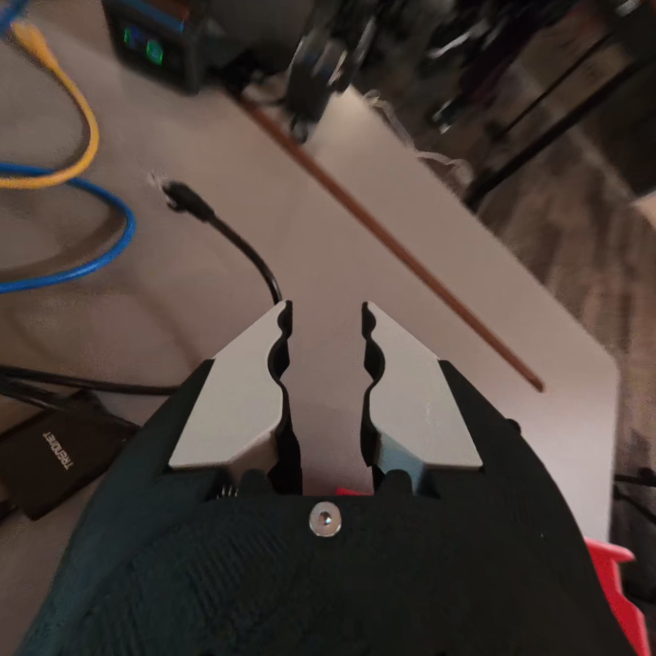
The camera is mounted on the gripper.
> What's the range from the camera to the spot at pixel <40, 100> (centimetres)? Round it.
Around 23 centimetres.
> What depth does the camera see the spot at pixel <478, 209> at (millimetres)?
Around 1670 millimetres.
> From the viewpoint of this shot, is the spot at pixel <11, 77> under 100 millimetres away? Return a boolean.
False
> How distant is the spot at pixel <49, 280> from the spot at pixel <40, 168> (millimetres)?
Around 105 millimetres.
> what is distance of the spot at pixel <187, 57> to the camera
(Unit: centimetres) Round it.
Around 25 centimetres.
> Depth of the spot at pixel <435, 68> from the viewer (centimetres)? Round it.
Around 190 centimetres.
